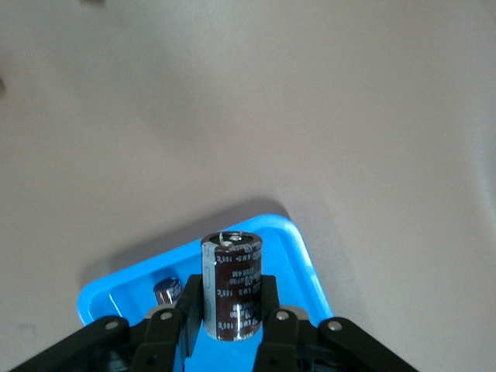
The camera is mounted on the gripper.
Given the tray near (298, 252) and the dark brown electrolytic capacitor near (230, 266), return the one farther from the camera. The tray
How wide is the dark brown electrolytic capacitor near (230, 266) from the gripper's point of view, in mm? 27 millimetres
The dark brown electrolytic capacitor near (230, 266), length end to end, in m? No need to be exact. 0.05 metres
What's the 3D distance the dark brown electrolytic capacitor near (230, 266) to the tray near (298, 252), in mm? 195 millimetres
